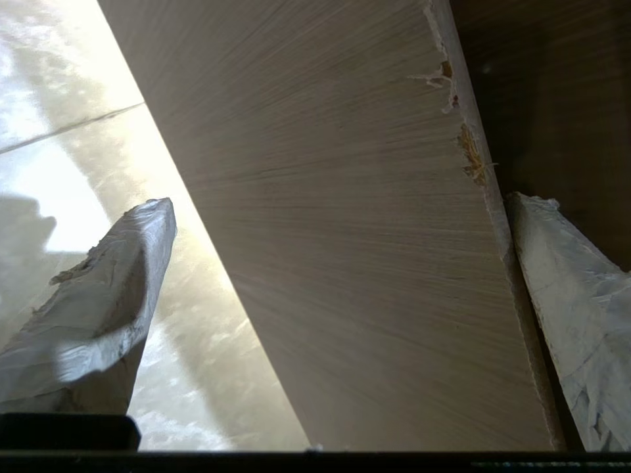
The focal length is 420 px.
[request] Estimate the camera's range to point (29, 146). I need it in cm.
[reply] Roughly 41.2 cm from the viewpoint.
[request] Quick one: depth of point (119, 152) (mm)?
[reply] I'd say 449 mm.
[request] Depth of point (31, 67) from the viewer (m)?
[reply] Roughly 0.404 m.
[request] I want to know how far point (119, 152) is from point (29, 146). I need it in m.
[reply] Looks like 0.083 m.
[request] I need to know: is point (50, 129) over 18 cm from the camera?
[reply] yes
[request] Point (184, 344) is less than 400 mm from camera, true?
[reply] no
